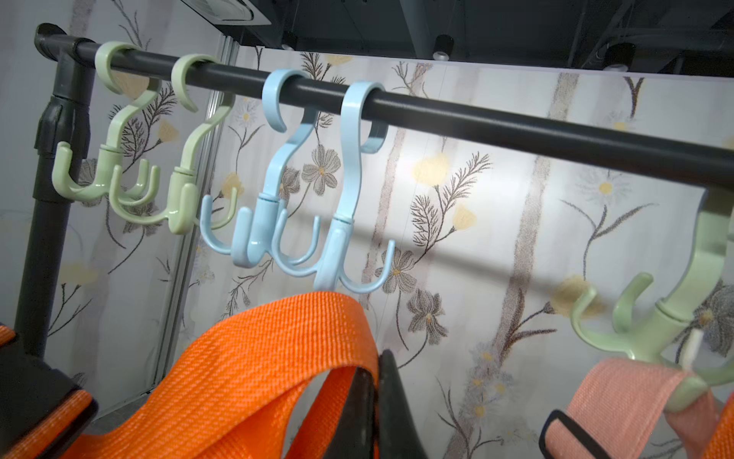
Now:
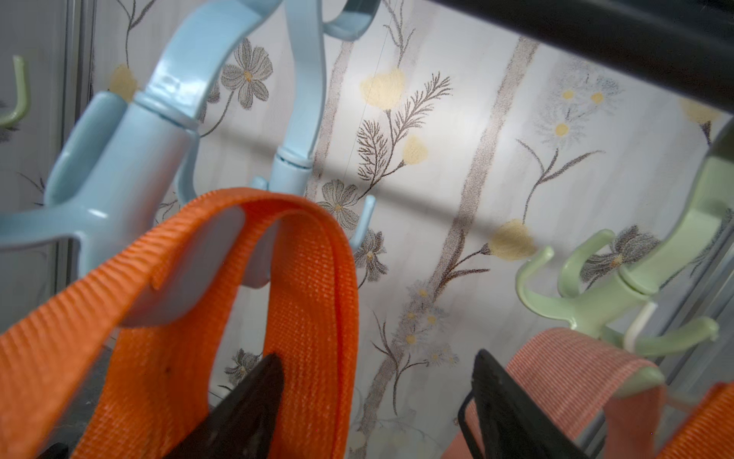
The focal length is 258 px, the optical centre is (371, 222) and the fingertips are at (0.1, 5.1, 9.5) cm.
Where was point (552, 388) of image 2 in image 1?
[615, 405]
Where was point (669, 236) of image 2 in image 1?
[686, 272]
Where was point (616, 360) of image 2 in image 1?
[664, 374]
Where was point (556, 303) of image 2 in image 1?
[613, 338]
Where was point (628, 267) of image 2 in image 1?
[662, 301]
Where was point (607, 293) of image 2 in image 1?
[652, 324]
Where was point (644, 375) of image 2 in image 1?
[690, 383]
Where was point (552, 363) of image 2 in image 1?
[612, 386]
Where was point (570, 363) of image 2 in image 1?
[626, 383]
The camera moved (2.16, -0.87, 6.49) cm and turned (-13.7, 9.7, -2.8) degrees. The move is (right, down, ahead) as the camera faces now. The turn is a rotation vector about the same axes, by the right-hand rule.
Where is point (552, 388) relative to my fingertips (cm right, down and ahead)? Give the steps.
In image 1: (615, 405)
Lens distortion: small
With the camera's turn undone = (615, 405) rotated by (13.7, -9.7, 2.8) degrees = (516, 317)
Disparity in y = 317 − 388 = -71 px
Pixels from centre = 317 − 222 = 95 px
Depth = (focal length × move down − pixels from centre × move ahead) / disparity = (258 × (-0.87) − 95 × 6.49) / (-71) = (-224.46 − 616.55) / (-71) = -841.01 / (-71) = 11.8 cm
Right of the camera ≈ 8.2 cm
Down from the camera ≈ 7.1 cm
From the fingertips = (right, down, depth) − fingertips = (8.2, 7.1, 11.8) − (0.1, 5.1, 9.5) = (8.1, 2.0, 2.3) cm
Is that point where the fingertips would close? no
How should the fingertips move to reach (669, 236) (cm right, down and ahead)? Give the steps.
In image 1: (686, 272)
Lens distortion: small
With the camera's turn undone = (686, 272) rotated by (13.7, -9.7, 2.8) degrees = (590, 218)
Disparity in x = 590 − 669 = -79 px
Pixels from centre = 590 − 371 = 219 px
Depth = (focal length × move right − pixels from centre × move ahead) / disparity = (258 × 2.16 − 219 × 6.49) / (-79) = (557.28 − 1421.31) / (-79) = -864.03 / (-79) = 10.9 cm
Right of the camera = (x − centre x) × depth / focal length = (669 − 371) × 10.9 / 258 = 12.6 cm
Down from the camera = (y − centre y) × depth / focal length = (236 − 222) × 10.9 / 258 = 0.6 cm
From the fingertips = (right, down, depth) − fingertips = (12.6, 0.6, 10.9) − (0.1, 5.1, 9.5) = (12.5, -4.5, 1.4) cm
Is that point where the fingertips would close? no
